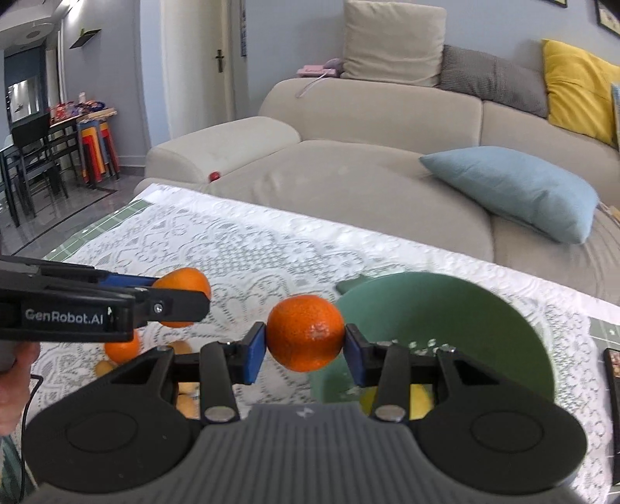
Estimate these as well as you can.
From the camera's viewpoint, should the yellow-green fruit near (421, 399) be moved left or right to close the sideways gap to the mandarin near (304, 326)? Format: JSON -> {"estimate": "left"}
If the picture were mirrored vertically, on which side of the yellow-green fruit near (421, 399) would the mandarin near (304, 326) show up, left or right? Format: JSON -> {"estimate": "left"}
